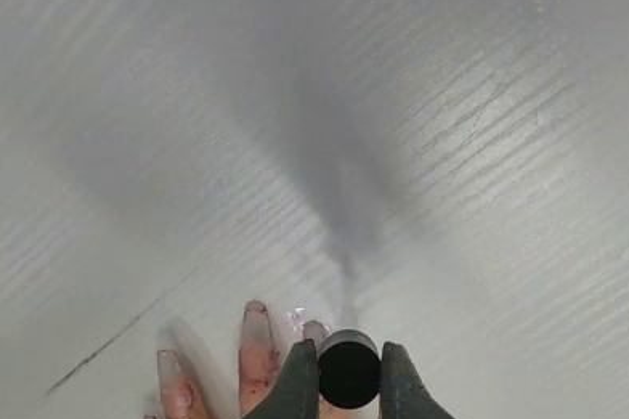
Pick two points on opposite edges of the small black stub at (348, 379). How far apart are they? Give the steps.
True size ≈ 1.5 cm
Endpoints: (348, 341), (348, 408)
Size in pixels = 408 − 341 = 67 px
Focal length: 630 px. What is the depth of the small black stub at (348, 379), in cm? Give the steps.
Depth = focal length × true size / size in pixels = 630 × 1.5 / 67 = 14.1 cm
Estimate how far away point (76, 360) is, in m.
0.196
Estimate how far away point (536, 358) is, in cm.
19.7
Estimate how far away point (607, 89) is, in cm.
15.1
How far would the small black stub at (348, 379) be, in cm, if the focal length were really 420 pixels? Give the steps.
Depth = focal length × true size / size in pixels = 420 × 1.5 / 67 = 9.4 cm
